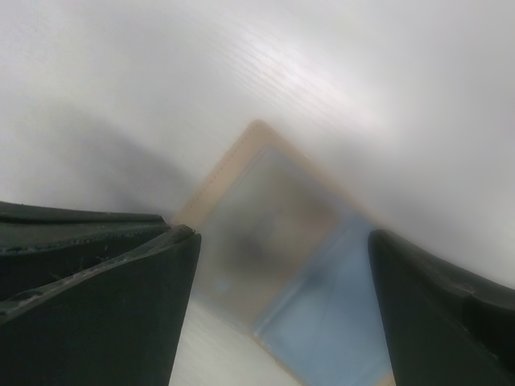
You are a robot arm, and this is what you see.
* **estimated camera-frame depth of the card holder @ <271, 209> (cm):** 20.1
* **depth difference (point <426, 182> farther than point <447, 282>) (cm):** 9.8
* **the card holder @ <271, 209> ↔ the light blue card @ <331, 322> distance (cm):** 7.5
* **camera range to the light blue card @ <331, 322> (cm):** 20.1
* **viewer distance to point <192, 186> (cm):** 21.0
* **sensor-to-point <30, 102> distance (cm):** 22.8
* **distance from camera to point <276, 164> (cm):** 19.7
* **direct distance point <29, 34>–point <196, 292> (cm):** 18.8
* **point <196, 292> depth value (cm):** 21.7
